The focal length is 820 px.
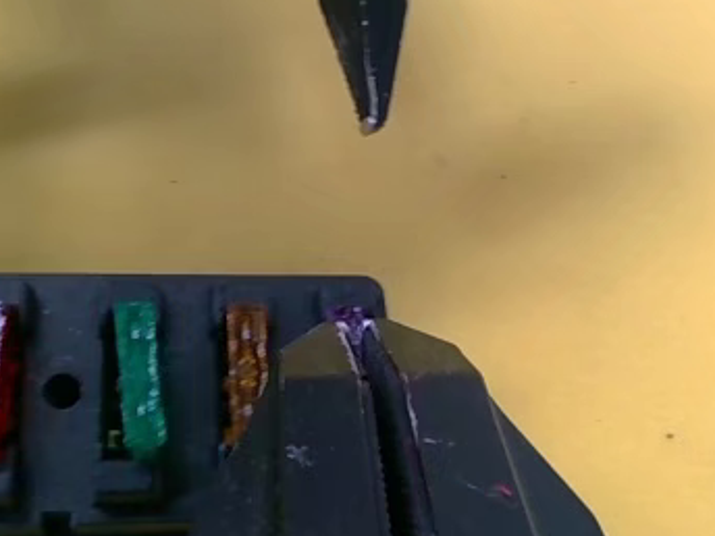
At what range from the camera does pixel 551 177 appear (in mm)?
165

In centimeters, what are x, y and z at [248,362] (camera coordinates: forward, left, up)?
(10.8, 1.5, -1.3)

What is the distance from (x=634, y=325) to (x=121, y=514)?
0.321 feet

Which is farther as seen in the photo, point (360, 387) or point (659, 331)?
point (659, 331)

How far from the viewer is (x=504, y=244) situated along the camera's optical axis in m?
0.16

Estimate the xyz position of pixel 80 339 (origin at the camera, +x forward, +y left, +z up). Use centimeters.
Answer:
(10.8, 3.8, -1.0)

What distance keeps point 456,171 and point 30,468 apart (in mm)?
98

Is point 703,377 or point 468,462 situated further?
point 703,377

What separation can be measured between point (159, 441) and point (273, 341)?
0.02 m

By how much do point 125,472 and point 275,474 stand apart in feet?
0.13

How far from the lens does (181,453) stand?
0.337 ft

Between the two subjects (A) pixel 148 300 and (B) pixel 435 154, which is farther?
(B) pixel 435 154

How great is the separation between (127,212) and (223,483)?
3.53 inches

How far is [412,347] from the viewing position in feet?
0.31

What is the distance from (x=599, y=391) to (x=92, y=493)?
88mm

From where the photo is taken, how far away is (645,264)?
0.16m

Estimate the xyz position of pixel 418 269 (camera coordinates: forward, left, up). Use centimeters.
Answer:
(15.0, -1.1, 0.0)

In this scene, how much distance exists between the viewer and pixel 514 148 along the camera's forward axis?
16.7cm

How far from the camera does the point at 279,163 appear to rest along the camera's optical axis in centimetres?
15.6

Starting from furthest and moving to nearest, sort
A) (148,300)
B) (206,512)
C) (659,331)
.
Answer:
(659,331), (148,300), (206,512)

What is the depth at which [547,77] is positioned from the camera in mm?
178

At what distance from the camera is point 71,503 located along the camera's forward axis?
0.320 feet

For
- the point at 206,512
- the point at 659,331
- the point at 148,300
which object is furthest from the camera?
the point at 659,331
